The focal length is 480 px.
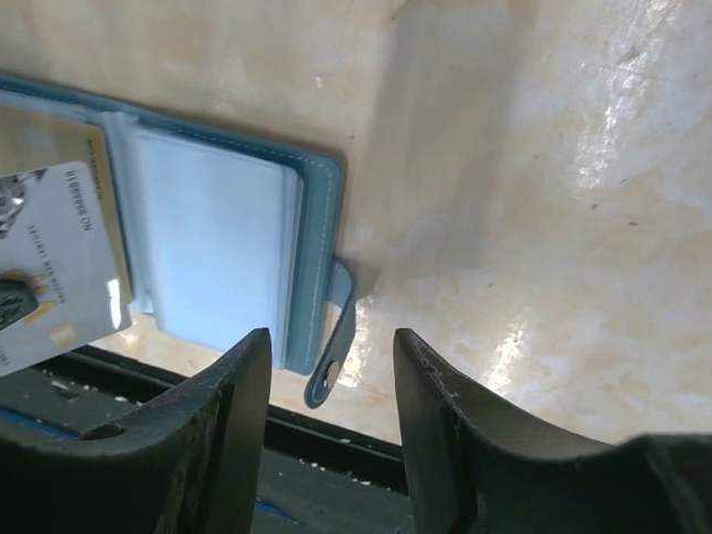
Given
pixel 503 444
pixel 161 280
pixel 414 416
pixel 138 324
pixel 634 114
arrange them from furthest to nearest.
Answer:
1. pixel 138 324
2. pixel 161 280
3. pixel 634 114
4. pixel 414 416
5. pixel 503 444

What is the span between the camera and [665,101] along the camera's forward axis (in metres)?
0.126

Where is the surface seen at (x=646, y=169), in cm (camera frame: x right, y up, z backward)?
(8.2, 2.7, -13.6)

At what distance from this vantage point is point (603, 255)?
15.3 centimetres

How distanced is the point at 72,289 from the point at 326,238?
0.100 m

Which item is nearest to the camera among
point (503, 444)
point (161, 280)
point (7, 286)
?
point (503, 444)

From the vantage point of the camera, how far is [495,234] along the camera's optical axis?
0.159 m

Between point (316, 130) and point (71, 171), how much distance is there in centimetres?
8.2

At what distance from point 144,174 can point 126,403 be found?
17.1 centimetres

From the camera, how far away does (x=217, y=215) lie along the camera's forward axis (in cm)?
16.9

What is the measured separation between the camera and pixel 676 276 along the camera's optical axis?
0.495ft

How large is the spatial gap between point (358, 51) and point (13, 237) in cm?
12.7

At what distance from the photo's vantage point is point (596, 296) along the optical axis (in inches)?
6.38

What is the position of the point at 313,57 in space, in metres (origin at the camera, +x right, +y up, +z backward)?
(-0.013, 0.062, -0.143)

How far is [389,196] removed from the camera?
16.1 cm

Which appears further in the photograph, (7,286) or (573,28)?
(7,286)

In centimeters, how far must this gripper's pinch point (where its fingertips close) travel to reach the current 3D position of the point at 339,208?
4.6

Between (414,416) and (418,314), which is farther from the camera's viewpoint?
(418,314)

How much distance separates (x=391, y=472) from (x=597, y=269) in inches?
6.42

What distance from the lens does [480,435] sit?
7.0 cm

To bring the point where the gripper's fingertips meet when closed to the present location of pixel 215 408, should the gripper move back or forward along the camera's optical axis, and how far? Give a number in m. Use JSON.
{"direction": "back", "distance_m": 0.065}

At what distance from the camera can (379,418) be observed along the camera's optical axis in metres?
0.229

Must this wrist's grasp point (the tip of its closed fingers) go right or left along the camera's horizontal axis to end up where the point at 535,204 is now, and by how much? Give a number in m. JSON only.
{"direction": "right", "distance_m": 0.063}

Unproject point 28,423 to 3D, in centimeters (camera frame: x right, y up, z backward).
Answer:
(-22.8, -10.9, -32.5)

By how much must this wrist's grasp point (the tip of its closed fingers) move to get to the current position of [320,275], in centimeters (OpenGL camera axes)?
(-0.6, 1.8, -3.3)

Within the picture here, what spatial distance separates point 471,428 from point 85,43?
0.171 m

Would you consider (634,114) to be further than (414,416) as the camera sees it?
Yes
